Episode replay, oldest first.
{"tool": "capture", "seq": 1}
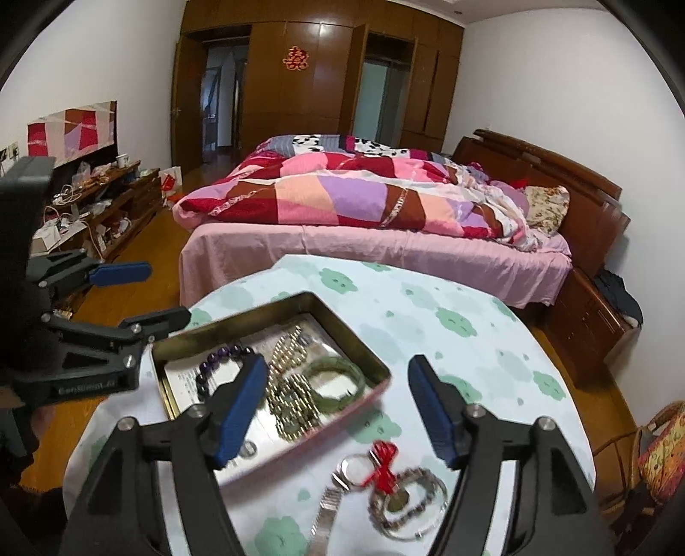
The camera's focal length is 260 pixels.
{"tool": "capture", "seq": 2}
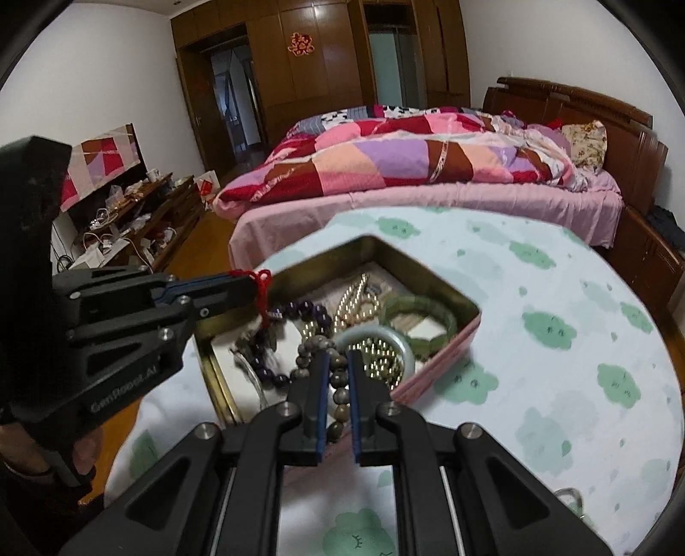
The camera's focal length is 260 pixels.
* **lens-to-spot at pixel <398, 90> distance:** 295.4 cm
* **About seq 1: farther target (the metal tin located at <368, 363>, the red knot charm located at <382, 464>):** the metal tin
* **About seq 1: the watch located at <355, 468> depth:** 20.0 cm
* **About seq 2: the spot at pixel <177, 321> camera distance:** 10.3 cm
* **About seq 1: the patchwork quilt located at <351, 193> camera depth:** 90.8 cm
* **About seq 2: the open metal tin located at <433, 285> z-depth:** 22.2 cm
